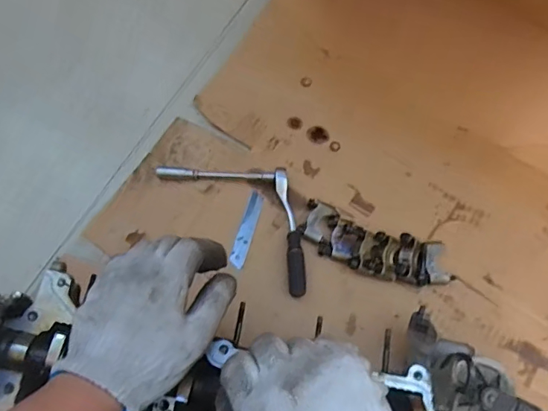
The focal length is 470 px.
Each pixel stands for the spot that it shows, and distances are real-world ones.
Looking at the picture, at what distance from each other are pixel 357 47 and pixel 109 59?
1.101 feet

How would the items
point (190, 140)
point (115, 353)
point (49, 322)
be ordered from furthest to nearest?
1. point (190, 140)
2. point (49, 322)
3. point (115, 353)

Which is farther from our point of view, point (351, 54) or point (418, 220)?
point (351, 54)

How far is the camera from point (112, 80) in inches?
24.74

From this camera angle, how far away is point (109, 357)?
319mm

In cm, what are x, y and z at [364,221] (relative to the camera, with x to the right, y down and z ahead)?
(10.7, 1.9, 56.8)

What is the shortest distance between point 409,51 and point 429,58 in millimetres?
28

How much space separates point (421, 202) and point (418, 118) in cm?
11.5

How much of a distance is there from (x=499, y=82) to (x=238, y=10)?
37.3 centimetres

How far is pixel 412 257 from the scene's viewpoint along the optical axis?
0.531 m

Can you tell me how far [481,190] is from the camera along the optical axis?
590mm

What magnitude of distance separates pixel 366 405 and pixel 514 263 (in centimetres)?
34.3

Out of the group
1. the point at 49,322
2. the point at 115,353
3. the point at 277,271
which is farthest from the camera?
the point at 277,271

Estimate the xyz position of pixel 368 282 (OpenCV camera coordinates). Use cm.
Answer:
(10.7, 8.7, 54.1)

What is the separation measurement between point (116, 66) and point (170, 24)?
0.342ft

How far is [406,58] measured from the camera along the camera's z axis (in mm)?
615

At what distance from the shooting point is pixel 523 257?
1.846ft

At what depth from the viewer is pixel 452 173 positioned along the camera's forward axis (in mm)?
600

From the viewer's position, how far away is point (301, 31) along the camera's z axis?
2.162 feet

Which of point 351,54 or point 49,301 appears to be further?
point 351,54

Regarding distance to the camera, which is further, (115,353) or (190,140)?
(190,140)

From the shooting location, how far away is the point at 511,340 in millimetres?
525

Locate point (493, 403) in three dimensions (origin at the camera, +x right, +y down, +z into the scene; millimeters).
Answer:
(177, 161, 391)
